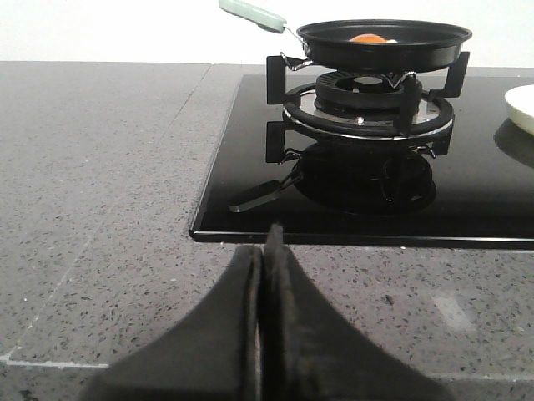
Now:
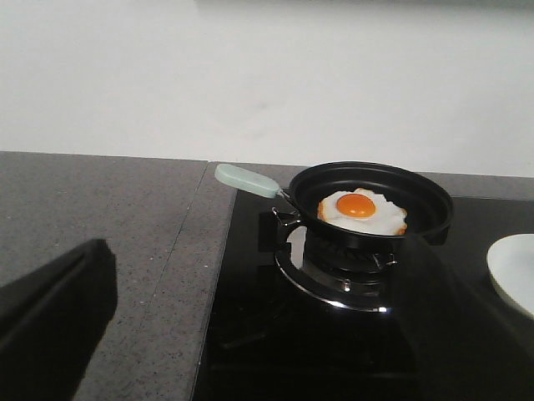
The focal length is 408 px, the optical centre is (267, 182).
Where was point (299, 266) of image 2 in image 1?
[310, 113]
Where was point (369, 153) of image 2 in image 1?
hidden
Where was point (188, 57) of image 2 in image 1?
out of view
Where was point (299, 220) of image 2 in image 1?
[308, 60]
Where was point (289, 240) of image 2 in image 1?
[298, 99]
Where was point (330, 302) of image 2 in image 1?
[345, 135]
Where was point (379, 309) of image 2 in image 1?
[394, 137]
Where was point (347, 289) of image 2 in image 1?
[360, 123]
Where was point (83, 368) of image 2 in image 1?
on the gripper
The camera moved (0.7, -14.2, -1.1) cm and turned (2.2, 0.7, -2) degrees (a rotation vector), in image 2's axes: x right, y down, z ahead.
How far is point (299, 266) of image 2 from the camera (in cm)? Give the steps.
Match in image 1: (310, 113)
Lens distortion: small
With the camera's turn undone = (310, 113) rotated by (-2.2, -0.7, 2) degrees = (307, 131)
Parallax in y = 131 − 266 = -135 px
Pixels from centre = 131 − 182 = -51 px
Depth = (focal length × move down − pixels from centre × move ahead) ÷ parallax = (408 × (-14.2) − (-51) × (-1.1)) ÷ (-135) = (-5793.6 − 56.1) ÷ (-135) = -5849.7 ÷ (-135) = 43.3 cm
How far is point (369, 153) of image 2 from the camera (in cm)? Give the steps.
Match in image 1: hidden, so can't triangulate
Estimated depth ≈ 70.4 cm
